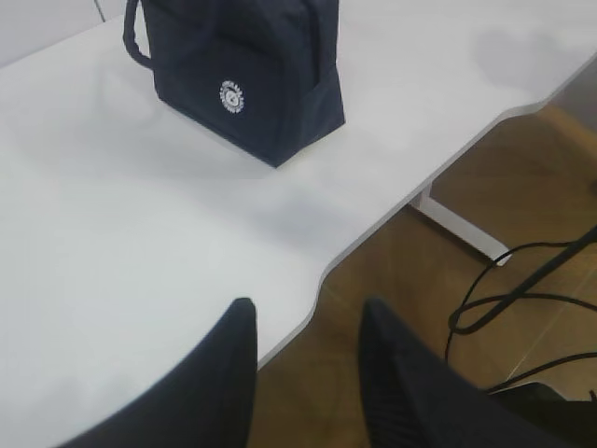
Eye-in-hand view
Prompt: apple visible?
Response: Nope.

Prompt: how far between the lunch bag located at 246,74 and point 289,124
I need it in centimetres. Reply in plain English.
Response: The distance separating the lunch bag located at 246,74 and point 289,124 is roughly 6.6 cm.

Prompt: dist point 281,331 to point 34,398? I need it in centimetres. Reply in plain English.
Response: Measured in 3D, the distance from point 281,331 to point 34,398 is 20.6 cm.

